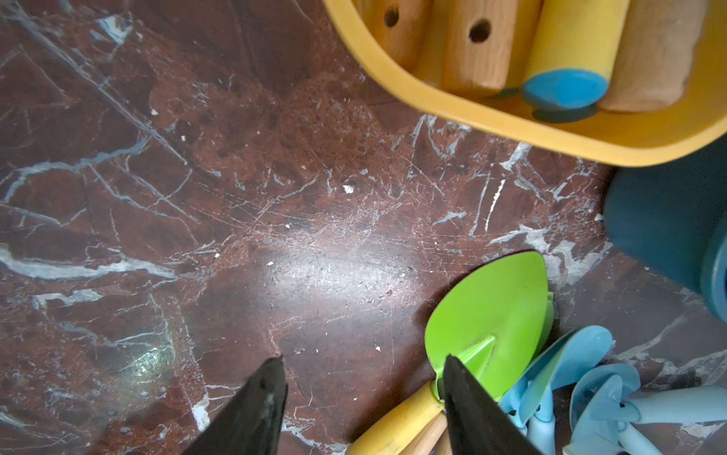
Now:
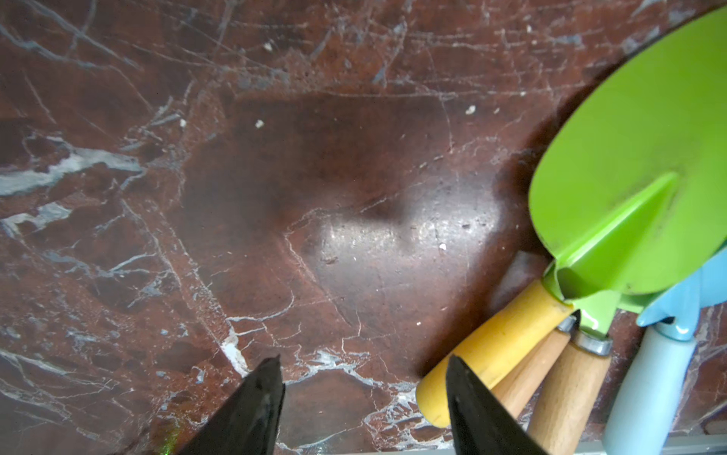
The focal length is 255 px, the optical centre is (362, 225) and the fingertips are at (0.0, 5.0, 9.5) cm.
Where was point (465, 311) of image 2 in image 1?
[388, 392]
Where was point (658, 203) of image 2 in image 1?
[486, 351]
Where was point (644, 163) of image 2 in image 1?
[480, 328]
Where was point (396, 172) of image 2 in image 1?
[354, 302]
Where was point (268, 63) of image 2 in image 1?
[285, 233]
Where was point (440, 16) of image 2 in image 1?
[389, 229]
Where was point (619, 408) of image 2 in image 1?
out of view
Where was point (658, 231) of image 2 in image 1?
[487, 366]
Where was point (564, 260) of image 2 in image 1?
[441, 374]
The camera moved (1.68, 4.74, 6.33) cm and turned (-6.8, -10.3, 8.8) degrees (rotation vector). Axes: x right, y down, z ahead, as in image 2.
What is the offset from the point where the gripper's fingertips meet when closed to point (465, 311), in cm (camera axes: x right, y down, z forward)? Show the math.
Match in image 1: (388, 392)
Lens distortion: small, but non-square pixels can throw off triangulation
Depth ≈ 14.5 cm
Right of the camera ≈ 5.9 cm
Down from the camera ≈ 4.6 cm
Offset = (right, down, depth) - fingertips = (5.9, 4.6, 14.5) - (0.0, 5.0, 9.5) = (5.9, -0.4, 5.0) cm
Would the fingertips close on that exact spot? no
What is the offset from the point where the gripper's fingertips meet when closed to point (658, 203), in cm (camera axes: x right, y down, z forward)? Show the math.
Match in image 1: (486, 351)
Lens distortion: small, but non-square pixels can throw off triangulation
Depth ≈ 8.6 cm
Right of the camera = (x - centre x) · depth / focal length = (658 - 362) · 8.6 / 255 = 10.0 cm
Down from the camera = (y - centre y) · depth / focal length = (203 - 225) · 8.6 / 255 = -0.7 cm
Offset = (right, down, depth) - fingertips = (10.0, -0.7, 8.6) - (0.0, 5.0, 9.5) = (10.0, -5.7, -0.9) cm
Would the fingertips close on that exact spot? no
